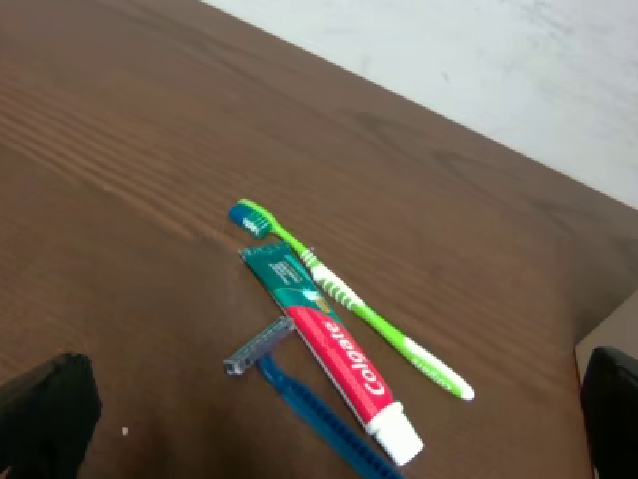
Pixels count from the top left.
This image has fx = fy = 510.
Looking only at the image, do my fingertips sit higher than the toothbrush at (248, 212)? No.
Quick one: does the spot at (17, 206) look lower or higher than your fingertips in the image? In the image, the spot at (17, 206) appears higher than the fingertips.
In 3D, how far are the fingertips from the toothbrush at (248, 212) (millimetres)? Around 244 millimetres, I'd say.
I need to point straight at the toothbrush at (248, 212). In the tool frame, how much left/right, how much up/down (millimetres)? It's 51 millimetres to the left and 84 millimetres down.
